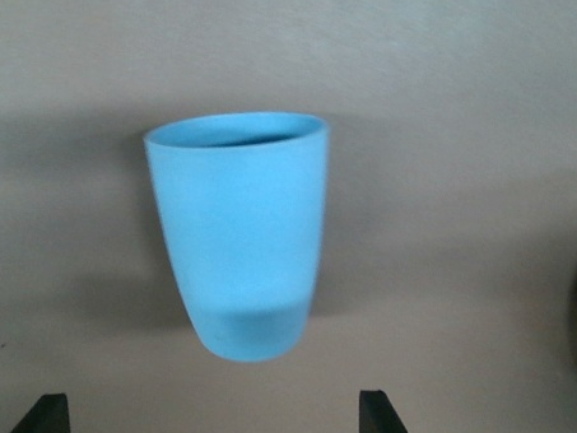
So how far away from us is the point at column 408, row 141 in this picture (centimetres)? It's about 25.0cm away.
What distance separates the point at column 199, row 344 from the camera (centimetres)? It's about 27.4cm away.
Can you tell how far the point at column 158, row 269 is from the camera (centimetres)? I'd say 26.0cm.
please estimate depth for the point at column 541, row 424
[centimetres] Its depth is about 30.8cm.
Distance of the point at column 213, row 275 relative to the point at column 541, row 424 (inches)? My estimate is 9.2in.
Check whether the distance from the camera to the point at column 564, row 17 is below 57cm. Yep.
